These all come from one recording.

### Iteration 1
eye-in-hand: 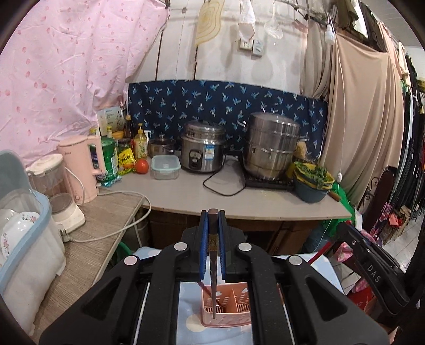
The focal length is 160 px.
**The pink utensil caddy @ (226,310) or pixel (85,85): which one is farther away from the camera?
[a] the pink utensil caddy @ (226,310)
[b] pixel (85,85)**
b

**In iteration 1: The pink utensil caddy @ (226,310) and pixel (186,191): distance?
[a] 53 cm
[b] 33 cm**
a

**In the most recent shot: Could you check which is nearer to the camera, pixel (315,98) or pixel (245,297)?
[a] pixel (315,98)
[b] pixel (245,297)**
b


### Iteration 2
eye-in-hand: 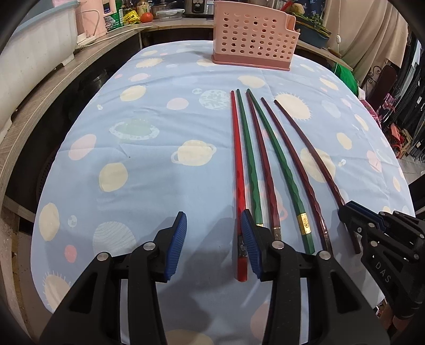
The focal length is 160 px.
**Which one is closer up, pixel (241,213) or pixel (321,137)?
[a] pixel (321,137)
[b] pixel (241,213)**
b

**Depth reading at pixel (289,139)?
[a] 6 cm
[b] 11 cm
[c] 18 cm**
c

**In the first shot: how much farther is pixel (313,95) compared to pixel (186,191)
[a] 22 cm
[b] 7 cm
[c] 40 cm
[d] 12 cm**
a


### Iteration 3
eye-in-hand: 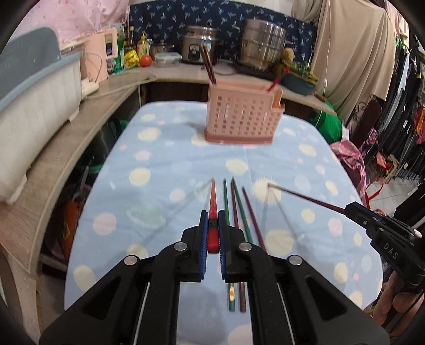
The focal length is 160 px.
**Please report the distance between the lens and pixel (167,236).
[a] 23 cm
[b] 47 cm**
a

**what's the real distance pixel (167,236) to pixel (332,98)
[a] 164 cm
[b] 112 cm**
a

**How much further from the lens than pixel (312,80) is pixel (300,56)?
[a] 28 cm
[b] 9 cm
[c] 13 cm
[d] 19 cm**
d

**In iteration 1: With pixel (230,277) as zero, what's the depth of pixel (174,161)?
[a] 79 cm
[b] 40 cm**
a


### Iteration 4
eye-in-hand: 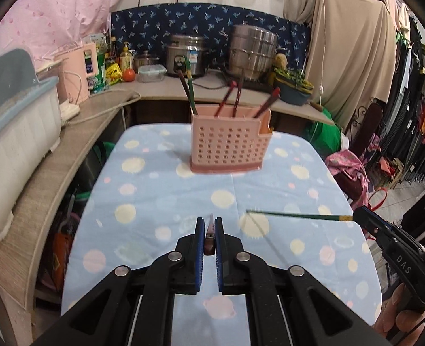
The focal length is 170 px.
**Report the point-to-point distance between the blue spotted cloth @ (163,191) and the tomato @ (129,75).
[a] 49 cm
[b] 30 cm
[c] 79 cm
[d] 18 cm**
c

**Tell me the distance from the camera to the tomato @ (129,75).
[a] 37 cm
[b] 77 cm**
b


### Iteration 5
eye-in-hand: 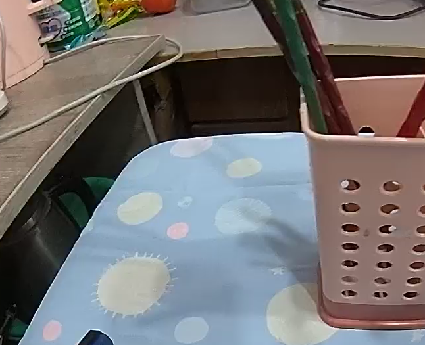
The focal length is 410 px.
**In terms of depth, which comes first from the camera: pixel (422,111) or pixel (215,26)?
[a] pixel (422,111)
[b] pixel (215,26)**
a

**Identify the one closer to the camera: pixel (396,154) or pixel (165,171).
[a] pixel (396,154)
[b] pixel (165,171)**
a

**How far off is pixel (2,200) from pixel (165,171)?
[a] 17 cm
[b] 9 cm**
a

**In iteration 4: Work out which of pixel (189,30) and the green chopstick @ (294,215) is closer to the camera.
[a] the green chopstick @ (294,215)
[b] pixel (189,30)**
a

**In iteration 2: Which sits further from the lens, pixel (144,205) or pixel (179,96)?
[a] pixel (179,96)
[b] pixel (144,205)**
a

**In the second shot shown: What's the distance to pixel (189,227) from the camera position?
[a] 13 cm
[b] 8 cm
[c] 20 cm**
a

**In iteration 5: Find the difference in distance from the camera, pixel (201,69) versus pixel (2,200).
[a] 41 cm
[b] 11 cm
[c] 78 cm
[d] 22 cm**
a

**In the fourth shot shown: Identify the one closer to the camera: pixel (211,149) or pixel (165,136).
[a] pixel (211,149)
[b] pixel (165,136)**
a

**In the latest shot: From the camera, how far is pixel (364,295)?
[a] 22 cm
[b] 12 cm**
a

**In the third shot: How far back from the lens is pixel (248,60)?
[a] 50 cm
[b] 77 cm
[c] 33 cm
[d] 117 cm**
b

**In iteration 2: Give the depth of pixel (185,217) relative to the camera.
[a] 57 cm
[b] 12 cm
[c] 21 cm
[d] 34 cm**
b

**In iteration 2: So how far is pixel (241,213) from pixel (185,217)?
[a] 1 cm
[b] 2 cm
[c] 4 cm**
c

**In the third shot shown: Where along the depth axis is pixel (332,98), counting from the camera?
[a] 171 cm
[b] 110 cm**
b

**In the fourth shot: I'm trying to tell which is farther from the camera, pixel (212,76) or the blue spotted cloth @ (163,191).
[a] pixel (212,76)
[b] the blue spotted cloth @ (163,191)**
a

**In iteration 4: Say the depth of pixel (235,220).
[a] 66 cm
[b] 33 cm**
b

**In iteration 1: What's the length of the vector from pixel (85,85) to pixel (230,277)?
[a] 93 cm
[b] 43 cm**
a

